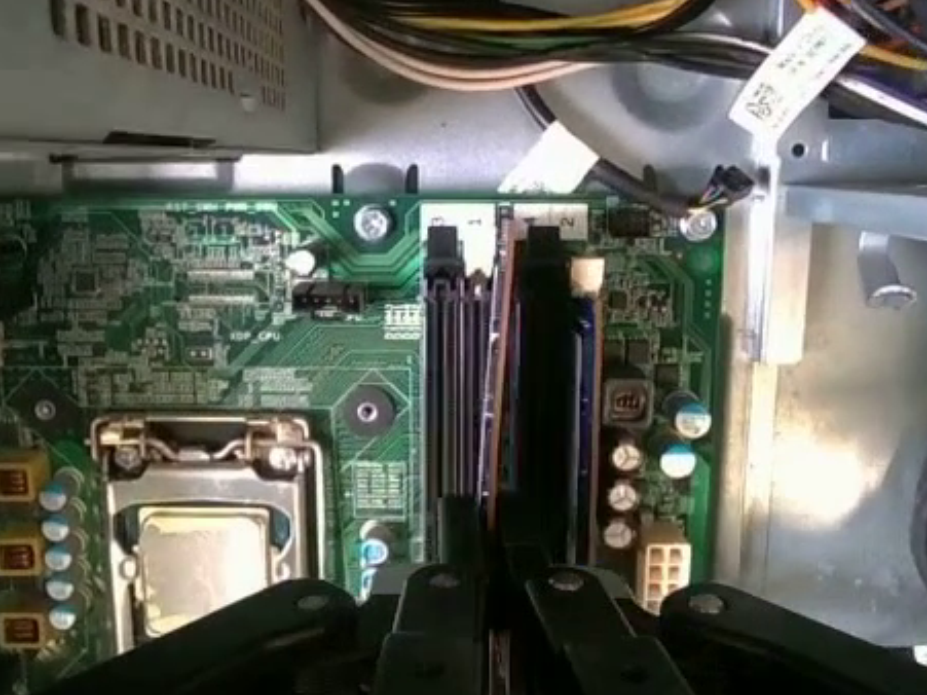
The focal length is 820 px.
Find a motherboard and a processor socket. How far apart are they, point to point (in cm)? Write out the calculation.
Motherboard: pixel (68, 422), depth ≈ 18.9 cm
Processor socket: pixel (214, 494), depth ≈ 18.7 cm
Gap in the image plane ≈ 3.8 cm
Depth gap = 18.9 − 18.7 = 0.2 cm
Straight-line distance = √(gap in the image plane² + depth gap²) = √(3.8² + 0.2²) = 3.8 cm
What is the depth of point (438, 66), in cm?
17.0
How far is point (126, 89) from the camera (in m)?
0.069
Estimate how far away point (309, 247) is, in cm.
18.2
